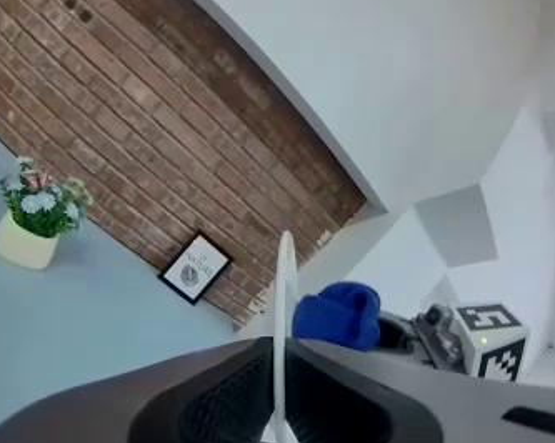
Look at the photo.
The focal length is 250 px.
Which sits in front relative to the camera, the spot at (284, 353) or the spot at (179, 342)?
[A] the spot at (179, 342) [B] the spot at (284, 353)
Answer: B
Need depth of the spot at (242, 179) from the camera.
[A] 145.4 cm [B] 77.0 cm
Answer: B
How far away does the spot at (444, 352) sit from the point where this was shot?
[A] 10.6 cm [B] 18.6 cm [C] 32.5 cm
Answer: B
